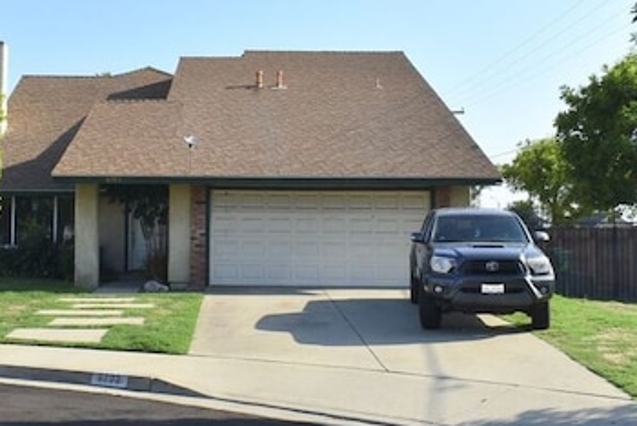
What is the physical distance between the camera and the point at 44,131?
2605cm

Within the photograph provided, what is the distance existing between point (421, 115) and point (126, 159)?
7550 millimetres

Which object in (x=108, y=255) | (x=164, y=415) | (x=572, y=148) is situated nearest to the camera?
(x=164, y=415)

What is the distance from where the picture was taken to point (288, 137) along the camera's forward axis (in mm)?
22225

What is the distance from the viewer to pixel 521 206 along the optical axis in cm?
6092

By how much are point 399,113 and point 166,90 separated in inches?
292

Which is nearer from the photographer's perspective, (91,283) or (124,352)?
(124,352)

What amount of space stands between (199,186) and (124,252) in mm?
5339

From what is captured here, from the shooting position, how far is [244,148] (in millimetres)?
21532

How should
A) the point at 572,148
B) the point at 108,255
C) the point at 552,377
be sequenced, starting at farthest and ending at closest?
the point at 572,148 → the point at 108,255 → the point at 552,377

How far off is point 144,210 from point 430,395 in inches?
558

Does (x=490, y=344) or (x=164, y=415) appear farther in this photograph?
(x=490, y=344)

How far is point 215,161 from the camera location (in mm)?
20854

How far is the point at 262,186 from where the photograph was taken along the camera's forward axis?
2115 centimetres

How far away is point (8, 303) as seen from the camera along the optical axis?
57.5 feet

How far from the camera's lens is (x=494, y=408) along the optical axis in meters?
9.76

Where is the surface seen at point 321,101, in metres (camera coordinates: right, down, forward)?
(0.06, -2.96, 24.48)

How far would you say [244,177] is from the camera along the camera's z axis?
20.3 m

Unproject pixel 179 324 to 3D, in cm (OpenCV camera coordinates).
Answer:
(-222, 178, 1472)

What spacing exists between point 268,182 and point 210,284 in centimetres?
267

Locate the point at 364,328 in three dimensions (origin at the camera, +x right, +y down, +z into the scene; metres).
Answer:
(0.71, 1.80, 14.84)

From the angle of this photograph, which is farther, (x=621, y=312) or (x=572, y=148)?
(x=572, y=148)

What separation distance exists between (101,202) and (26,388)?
1374 cm
